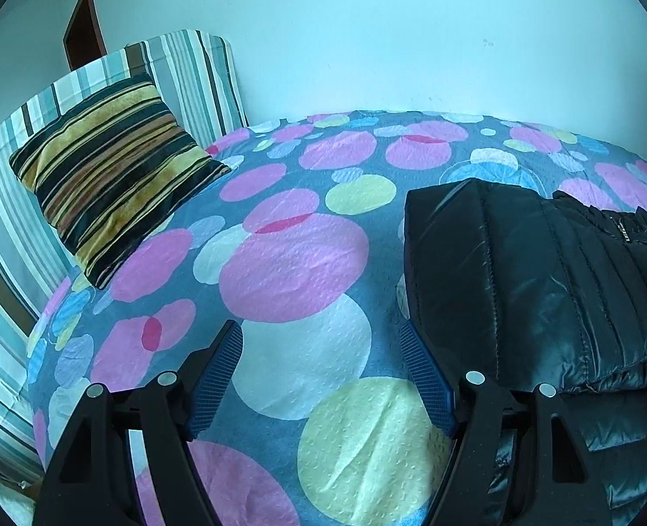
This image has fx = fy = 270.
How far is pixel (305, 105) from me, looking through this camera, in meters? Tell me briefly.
The distance between the lens and pixel (305, 105) is 0.732 m.

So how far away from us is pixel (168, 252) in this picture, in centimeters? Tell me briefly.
From where the picture was taken, pixel (168, 252) is about 38.5 cm away.

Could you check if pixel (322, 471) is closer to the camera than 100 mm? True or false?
false

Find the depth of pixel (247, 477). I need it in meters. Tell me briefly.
Looking through the camera, pixel (247, 477) is about 0.138 m away.

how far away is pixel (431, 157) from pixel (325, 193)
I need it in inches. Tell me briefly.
A straight line from pixel (325, 193) to pixel (431, 157) would be 7.6 in long.

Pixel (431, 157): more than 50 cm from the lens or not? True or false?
false

